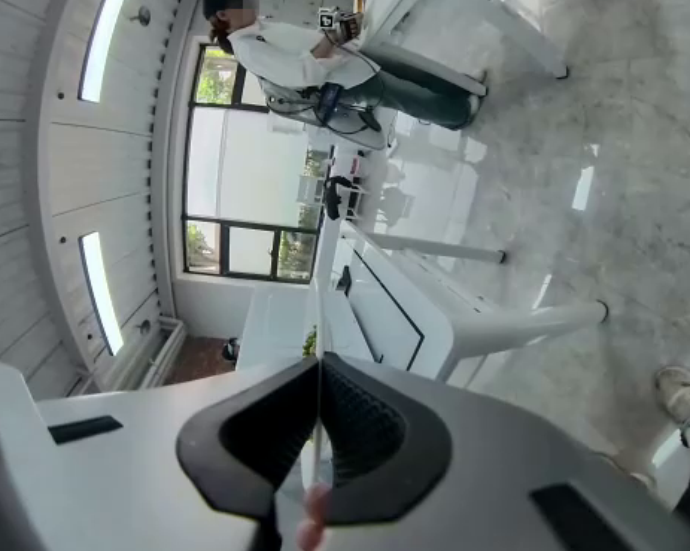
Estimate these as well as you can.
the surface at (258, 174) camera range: 2.97 m.
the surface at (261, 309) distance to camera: 0.51 m.
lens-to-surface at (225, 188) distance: 2.93 m.
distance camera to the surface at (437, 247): 0.81 m.
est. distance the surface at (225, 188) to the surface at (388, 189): 2.39 m.
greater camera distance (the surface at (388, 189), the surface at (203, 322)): The surface at (203, 322).
